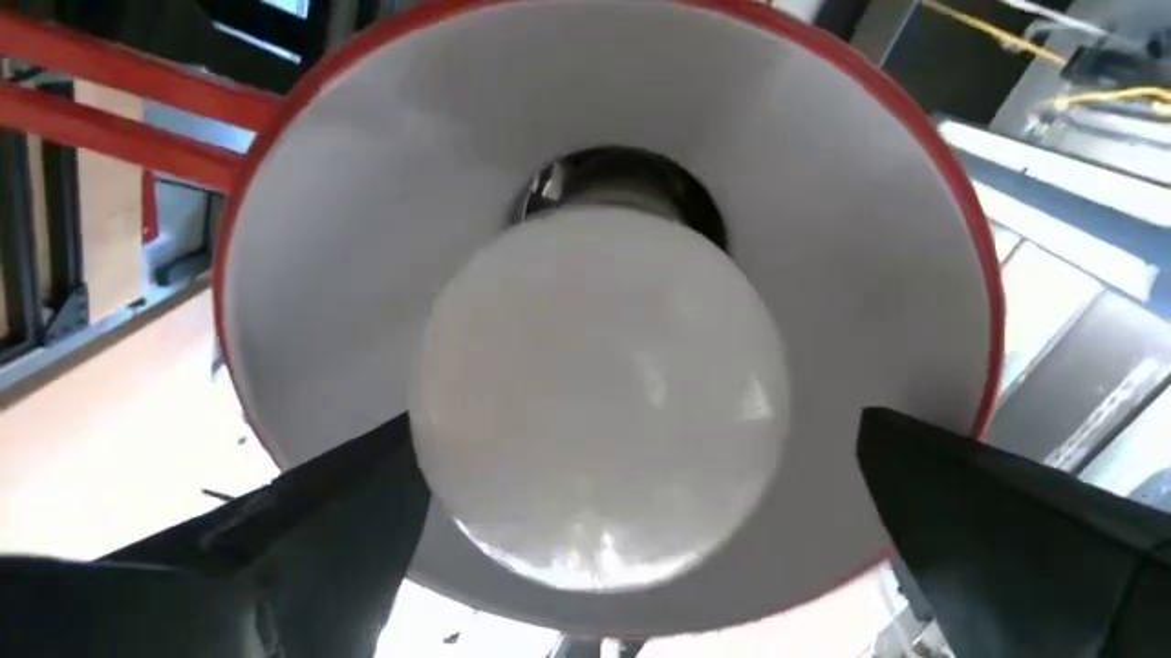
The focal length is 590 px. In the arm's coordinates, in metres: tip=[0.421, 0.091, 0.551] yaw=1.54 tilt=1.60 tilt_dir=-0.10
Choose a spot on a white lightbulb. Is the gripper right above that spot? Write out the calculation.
White lightbulb: pixel (604, 403)
Going straight down, the gripper lands: left of the image
Gap right in the image ≈ 0.014 m
Gap up in the image ≈ 0.021 m
Image right, in the arm's axes = (cos(yaw), sin(yaw)) = (cos(1.54), sin(1.54)) = (0.031, 1.000)
Image up, in the arm's axes = (-sin(yaw), cos(yaw)) = (-1.000, 0.031)
Move = gap right × image right + gap up × image up = 0.014 × (0.031, 1.000) + 0.021 × (-1.000, 0.031) = (-0.021, 0.015) m
Target = tip + move = (0.421, 0.091) + (-0.021, 0.015) = (0.400, 0.106) m
Length of the move = √((-0.021)² + 0.015²) = 0.026 m
Lined up (within 0.02 m)? 0.026 ≥ 0.02, so no
